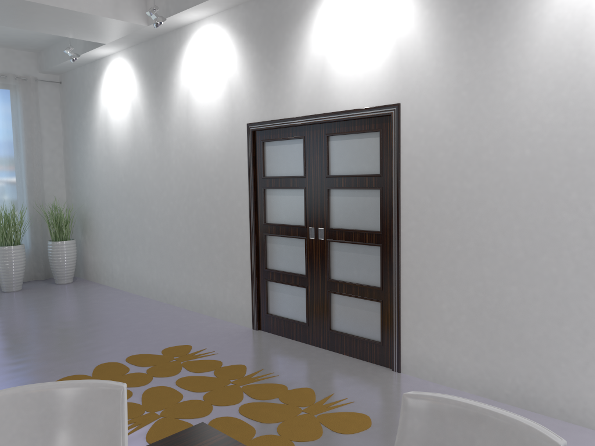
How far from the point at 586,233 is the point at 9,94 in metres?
7.72

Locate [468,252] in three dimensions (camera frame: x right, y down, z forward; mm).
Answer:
(1169, 205, 3531)

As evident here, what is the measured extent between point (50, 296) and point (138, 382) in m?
3.66

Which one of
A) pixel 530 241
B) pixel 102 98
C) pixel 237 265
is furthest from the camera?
pixel 102 98

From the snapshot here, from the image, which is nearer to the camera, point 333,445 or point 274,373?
point 333,445

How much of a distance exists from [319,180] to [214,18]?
7.13ft

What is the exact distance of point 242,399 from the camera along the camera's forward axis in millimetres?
3561

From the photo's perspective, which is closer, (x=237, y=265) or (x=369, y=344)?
(x=369, y=344)

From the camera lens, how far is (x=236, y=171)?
17.1 ft

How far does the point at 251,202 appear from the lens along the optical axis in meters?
5.08

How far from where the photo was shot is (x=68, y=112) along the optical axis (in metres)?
7.99

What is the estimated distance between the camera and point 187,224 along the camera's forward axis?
5.91m

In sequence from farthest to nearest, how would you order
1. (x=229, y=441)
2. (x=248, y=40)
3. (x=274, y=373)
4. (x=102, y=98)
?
(x=102, y=98) > (x=248, y=40) > (x=274, y=373) > (x=229, y=441)

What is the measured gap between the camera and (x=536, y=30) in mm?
3112

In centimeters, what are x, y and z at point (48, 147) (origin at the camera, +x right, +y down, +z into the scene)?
(-391, -118, 810)

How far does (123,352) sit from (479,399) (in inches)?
118

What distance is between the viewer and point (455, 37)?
3472 mm

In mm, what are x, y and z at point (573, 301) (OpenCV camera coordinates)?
(1650, 468, 3084)

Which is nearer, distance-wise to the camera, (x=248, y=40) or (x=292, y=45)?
(x=292, y=45)

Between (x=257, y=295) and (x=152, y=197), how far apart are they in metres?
2.16

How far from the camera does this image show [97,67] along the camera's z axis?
7179 millimetres

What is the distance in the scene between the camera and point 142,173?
6554 millimetres

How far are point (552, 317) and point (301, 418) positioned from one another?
1.68 metres
